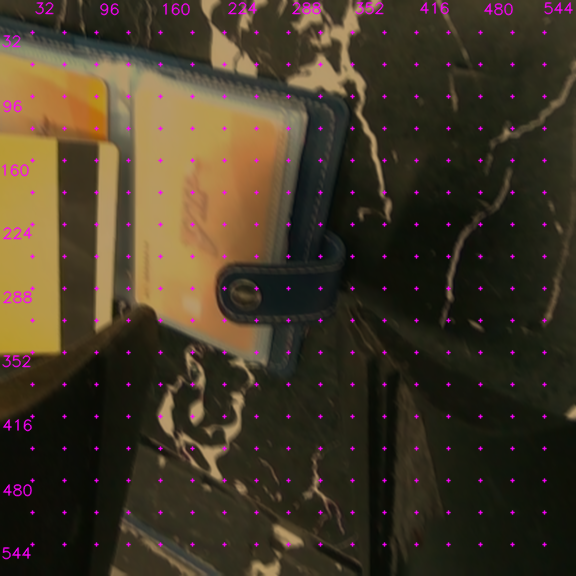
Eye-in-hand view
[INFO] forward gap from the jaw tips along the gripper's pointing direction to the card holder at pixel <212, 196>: 4.5 cm
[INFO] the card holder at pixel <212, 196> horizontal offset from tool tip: 1.1 cm left
